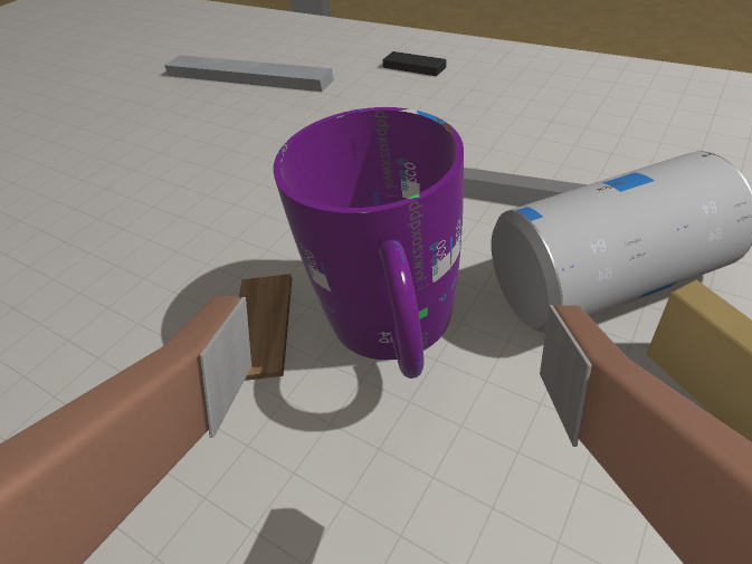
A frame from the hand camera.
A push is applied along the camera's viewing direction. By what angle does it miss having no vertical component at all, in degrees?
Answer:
45
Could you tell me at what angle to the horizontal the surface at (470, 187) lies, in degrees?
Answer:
90
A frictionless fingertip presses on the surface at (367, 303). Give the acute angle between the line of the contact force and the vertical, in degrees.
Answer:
86
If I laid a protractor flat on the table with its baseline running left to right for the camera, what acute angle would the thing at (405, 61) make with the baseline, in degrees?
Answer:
31
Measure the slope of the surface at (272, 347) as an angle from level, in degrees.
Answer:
0
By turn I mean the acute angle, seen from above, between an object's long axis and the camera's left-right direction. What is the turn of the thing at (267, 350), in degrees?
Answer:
87
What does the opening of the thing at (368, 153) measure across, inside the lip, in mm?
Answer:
78
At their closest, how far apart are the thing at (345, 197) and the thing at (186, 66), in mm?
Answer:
258
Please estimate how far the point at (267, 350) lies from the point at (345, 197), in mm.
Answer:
94
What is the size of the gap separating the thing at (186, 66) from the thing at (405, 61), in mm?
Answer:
52
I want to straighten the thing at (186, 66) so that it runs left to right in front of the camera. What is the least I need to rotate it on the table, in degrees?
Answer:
23
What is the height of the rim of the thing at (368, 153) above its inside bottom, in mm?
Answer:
98
